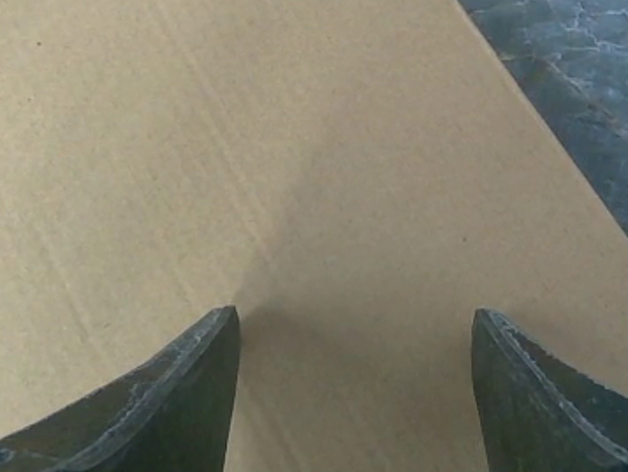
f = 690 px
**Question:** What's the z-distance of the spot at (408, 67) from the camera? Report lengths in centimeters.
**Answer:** Approximately 16.6 cm.

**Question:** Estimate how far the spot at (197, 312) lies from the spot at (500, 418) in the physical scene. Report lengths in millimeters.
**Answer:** They're about 70 mm apart.

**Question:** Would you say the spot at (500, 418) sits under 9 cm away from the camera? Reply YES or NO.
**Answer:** NO

